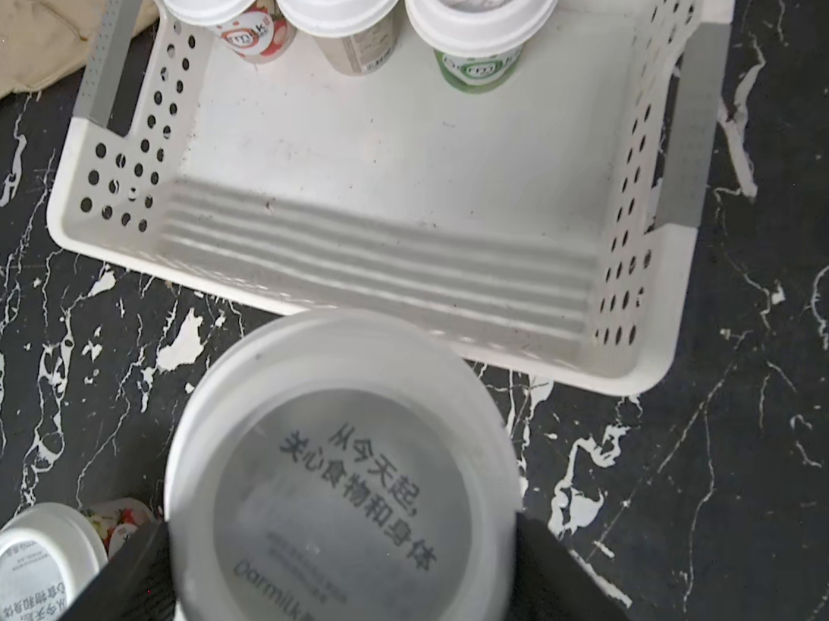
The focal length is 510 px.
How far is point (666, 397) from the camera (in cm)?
26.1
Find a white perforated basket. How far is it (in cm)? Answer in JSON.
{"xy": [498, 216], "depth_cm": 29.2}
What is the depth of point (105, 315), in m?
0.35
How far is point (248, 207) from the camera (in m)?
0.33
